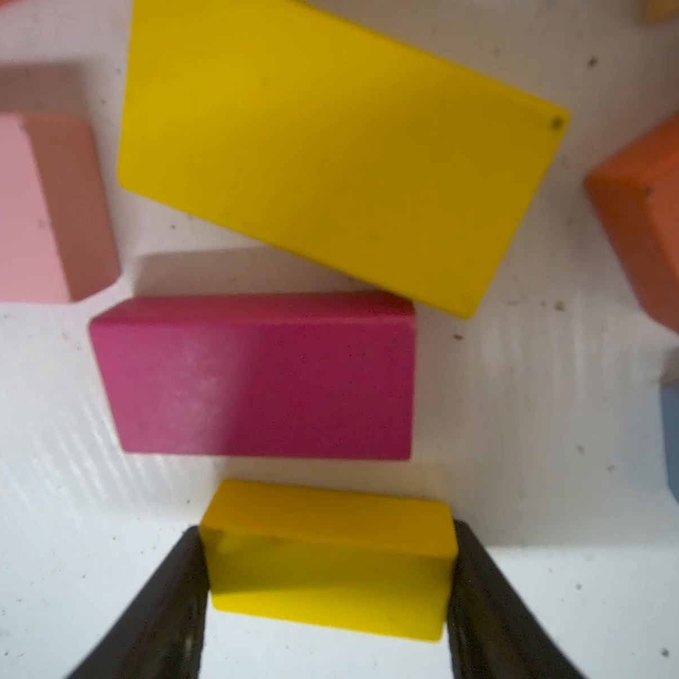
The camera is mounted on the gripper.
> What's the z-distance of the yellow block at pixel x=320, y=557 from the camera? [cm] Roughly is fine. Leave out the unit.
9
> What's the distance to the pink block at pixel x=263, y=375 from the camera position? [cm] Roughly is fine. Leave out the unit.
7
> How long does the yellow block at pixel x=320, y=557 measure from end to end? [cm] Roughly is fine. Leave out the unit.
6
